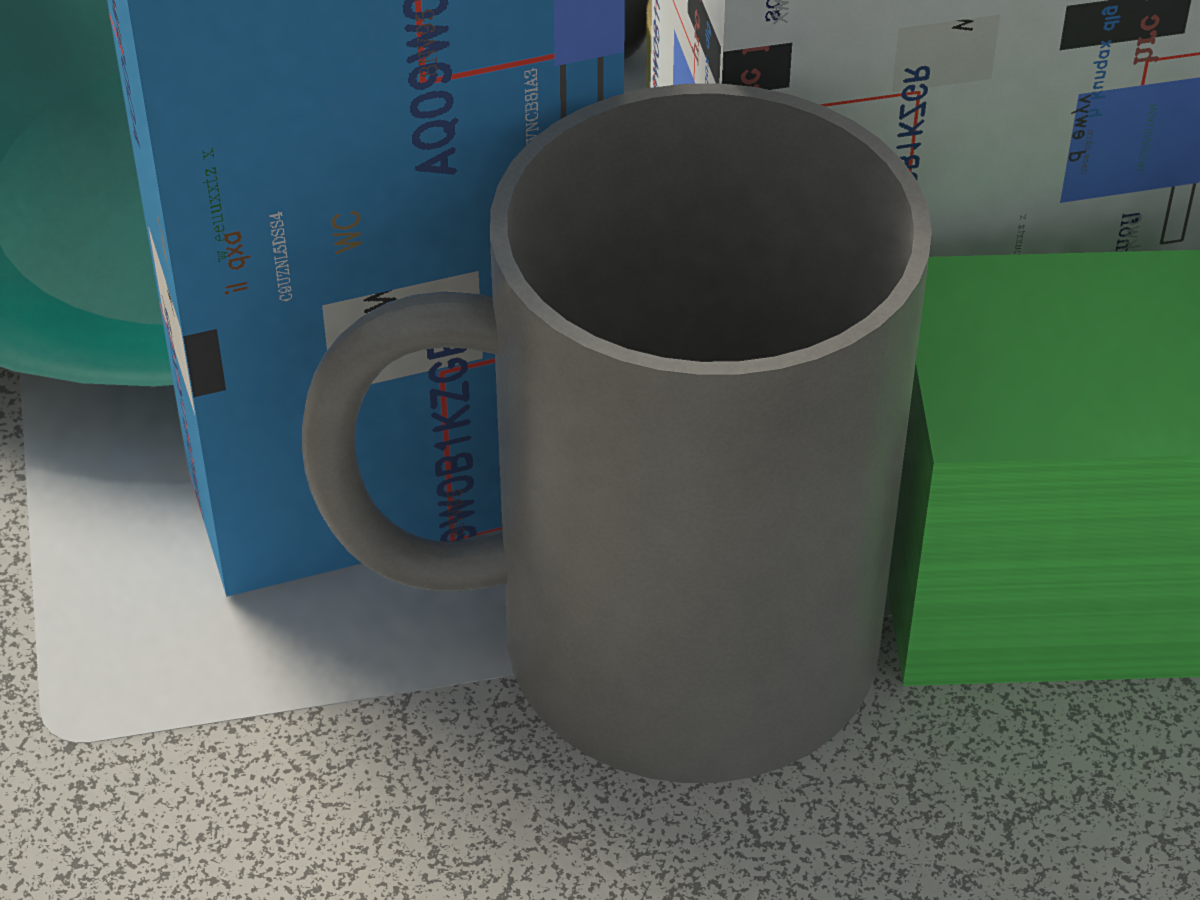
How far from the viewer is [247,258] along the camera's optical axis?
462mm

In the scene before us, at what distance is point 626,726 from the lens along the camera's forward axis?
483 mm

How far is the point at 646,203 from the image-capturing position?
1.572 feet

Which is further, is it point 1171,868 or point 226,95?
point 1171,868

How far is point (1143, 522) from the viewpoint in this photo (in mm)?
476

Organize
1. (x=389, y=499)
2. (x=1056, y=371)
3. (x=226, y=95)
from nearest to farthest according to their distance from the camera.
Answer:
(x=226, y=95) < (x=1056, y=371) < (x=389, y=499)

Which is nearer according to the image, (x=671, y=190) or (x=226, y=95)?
(x=226, y=95)

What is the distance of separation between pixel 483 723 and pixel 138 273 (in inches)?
6.07

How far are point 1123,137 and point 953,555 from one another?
0.092 meters

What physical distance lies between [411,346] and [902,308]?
0.087 meters

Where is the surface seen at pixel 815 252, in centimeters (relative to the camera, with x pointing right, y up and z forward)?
(4.1, 3.8, 48.0)

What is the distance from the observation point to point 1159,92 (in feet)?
1.614

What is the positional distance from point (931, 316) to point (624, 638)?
89 mm

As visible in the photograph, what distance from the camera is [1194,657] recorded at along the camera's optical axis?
506 mm

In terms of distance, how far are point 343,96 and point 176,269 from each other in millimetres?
46

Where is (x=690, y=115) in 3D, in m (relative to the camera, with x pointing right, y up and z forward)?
(0.017, 0.062, 0.466)

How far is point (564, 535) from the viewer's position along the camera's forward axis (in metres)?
0.454

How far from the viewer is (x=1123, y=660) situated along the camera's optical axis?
0.506m

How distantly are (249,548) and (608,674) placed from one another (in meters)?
0.087

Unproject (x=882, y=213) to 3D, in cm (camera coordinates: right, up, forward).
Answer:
(5.1, 4.3, 45.6)

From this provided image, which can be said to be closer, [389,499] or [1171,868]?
[1171,868]

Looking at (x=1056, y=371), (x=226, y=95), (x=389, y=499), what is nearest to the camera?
(x=226, y=95)

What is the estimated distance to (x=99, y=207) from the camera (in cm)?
60.5
